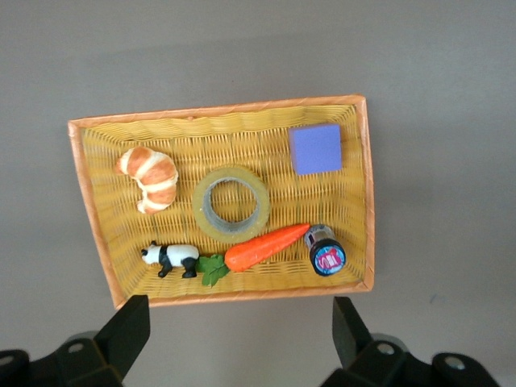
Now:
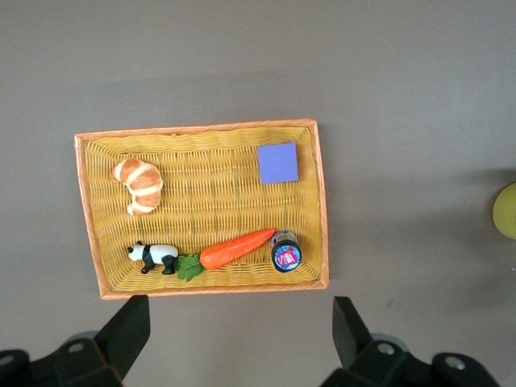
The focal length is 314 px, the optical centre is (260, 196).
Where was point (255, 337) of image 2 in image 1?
[285, 337]
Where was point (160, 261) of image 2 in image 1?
[178, 264]
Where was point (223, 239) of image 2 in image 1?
[250, 236]
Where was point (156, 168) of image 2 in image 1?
[169, 158]
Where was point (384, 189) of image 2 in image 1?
[435, 174]
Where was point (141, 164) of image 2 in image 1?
[151, 153]
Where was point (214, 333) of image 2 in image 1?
[241, 335]
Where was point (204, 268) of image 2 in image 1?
[229, 270]
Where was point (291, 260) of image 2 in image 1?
[334, 262]
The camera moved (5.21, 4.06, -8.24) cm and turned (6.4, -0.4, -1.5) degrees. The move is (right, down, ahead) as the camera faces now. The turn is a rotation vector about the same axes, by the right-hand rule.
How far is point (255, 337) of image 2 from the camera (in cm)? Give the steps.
Same point in image 1: (285, 337)
Lens distortion: small
Without the rotation = (285, 337) rotated by (-6.4, 0.4, 1.5) degrees = (284, 382)
Shift in y = 382 − 337 = 45 px
Pixels from centre = 382 − 196 = 186 px
Depth = (focal length × move down − pixels from centre × move ahead) ÷ shift = (314 × 4.06 − 186 × (-8.24)) ÷ 45 = (1274.84 − (-1532.64)) ÷ 45 = 2807.48 ÷ 45 = 62.4 cm
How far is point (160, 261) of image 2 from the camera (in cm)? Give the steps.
Same point in image 1: (178, 264)
Lens distortion: small
Without the rotation = (178, 264) rotated by (-6.4, 0.4, 1.5) degrees = (176, 299)
Shift in y = 299 − 261 = 38 px
Pixels from centre = 299 − 196 = 103 px
Depth = (focal length × move down − pixels from centre × move ahead) ÷ shift = (314 × 4.06 − 103 × (-8.24)) ÷ 38 = (1274.84 − (-848.72)) ÷ 38 = 2123.56 ÷ 38 = 55.9 cm
